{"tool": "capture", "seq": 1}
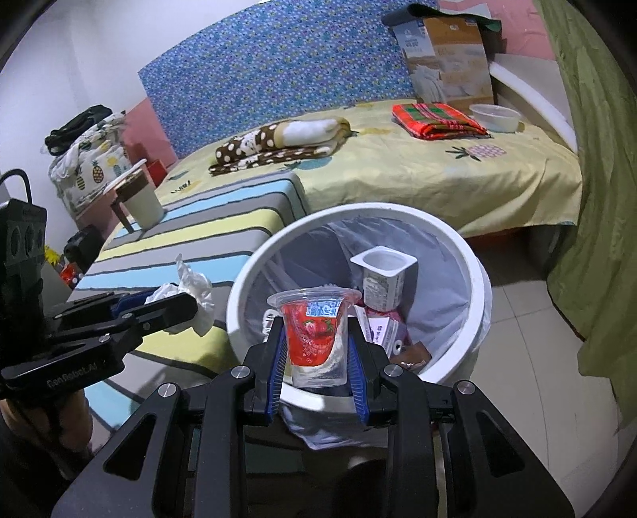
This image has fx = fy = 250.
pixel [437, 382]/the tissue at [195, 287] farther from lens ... The tissue at [195, 287].
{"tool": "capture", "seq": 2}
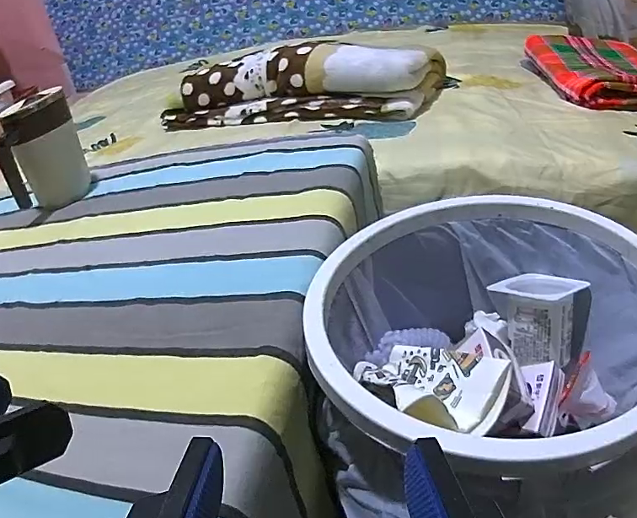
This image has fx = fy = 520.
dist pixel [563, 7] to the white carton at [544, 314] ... 1407 mm.
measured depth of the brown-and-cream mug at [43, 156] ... 536 mm.
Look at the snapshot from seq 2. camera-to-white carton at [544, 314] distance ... 336 mm.
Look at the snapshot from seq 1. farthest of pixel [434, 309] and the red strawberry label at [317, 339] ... Pixel [434, 309].
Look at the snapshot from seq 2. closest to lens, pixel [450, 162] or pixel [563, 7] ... Pixel [450, 162].
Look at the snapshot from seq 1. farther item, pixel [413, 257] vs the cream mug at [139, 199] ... The cream mug at [139, 199].
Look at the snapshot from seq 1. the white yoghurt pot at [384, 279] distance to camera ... 263 mm.
